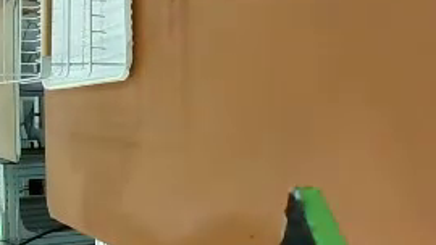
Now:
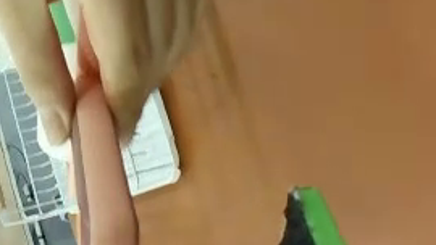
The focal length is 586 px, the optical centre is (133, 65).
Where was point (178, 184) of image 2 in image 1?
[125, 83]
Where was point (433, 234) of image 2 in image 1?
[287, 177]
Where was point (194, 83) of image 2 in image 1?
[158, 1]
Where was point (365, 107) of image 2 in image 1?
[266, 57]
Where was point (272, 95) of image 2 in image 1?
[207, 28]
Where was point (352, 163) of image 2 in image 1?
[247, 100]
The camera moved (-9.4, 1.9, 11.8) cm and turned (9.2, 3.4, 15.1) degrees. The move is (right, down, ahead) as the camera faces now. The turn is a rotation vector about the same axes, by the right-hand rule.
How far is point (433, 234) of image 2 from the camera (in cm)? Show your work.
Match in image 1: (287, 177)
Lens distortion: too large to triangulate
Depth by eye ≈ 42.9 cm
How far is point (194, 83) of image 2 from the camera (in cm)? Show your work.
Match in image 1: (158, 1)
Lens distortion: small
Corrected for the turn = (158, 1) rotated by (-9.2, -3.4, -15.1) degrees = (118, 95)
Shift in x = 118 - 194 = -76 px
Pixels from centre = 118 - 133 = -15 px
Depth = (focal length × move right - pixels from centre × move ahead) / shift = (586 × (-9.4) - (-15) × 11.8) / (-76) = (-5508.4 - (-177)) / (-76) = -5331.4 / (-76) = 70.1 cm
